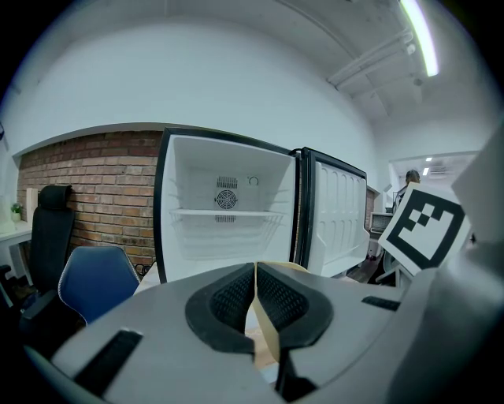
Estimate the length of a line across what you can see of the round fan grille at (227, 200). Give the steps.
True size ≈ 8.6 cm
Edges: (217, 195), (235, 204)
Size in the image = √((235 − 217)² + (204 − 195)²) = 20 px
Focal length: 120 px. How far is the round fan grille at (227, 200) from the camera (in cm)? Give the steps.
Depth = focal length × true size / size in the image = 120 × 8.6 / 20 = 51.6 cm
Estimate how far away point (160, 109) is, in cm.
44.5
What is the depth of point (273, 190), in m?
0.487
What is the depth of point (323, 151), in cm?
93.2
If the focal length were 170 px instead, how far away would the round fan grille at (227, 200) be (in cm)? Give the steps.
Depth = focal length × true size / size in the image = 170 × 8.6 / 20 = 73.1 cm
